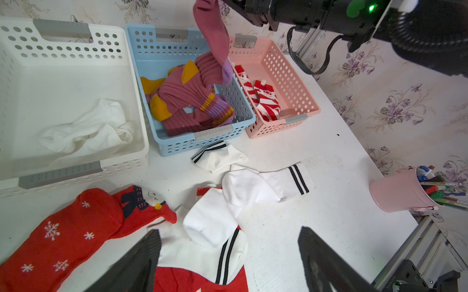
If an outpainting tool extended the scene outward past the maroon-purple sock seen at (213, 32), away from the red socks seen at (70, 232), which border would grow, left or right?

right

If the arm reached for the image centre instead of the red socks seen at (70, 232), which way would it be off from the red socks seen at (70, 232), right or left?

right

